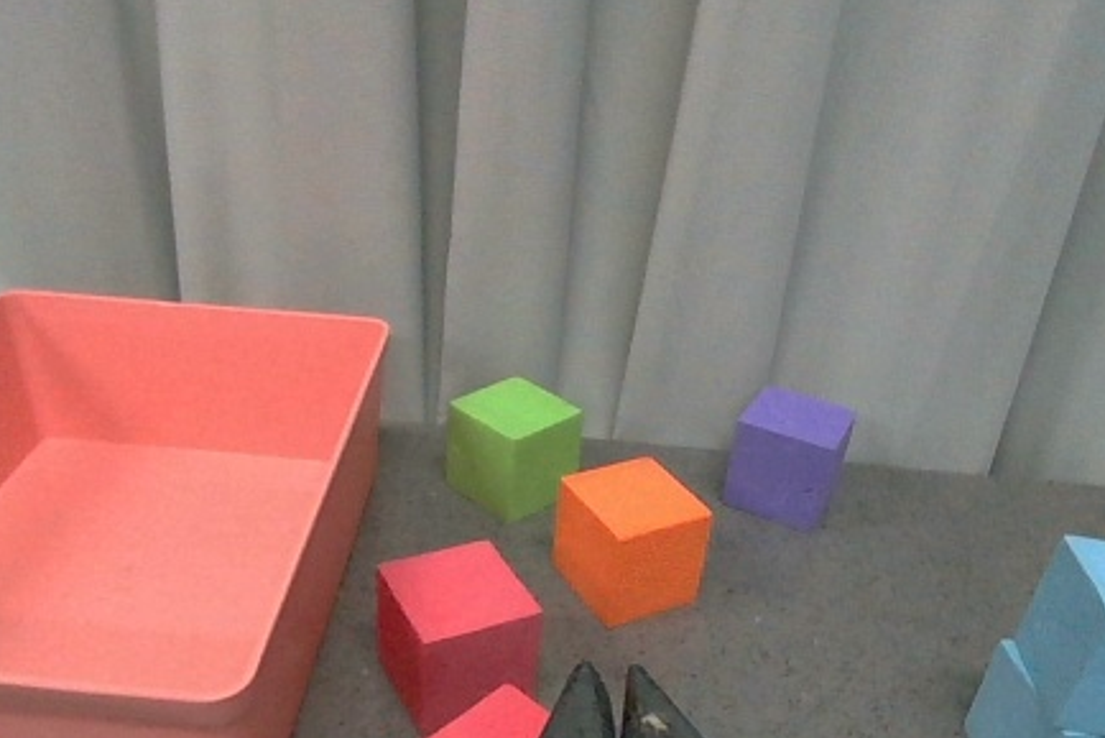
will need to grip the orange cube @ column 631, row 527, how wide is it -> 3.6 in.
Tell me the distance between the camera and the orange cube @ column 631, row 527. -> 20.6 in.
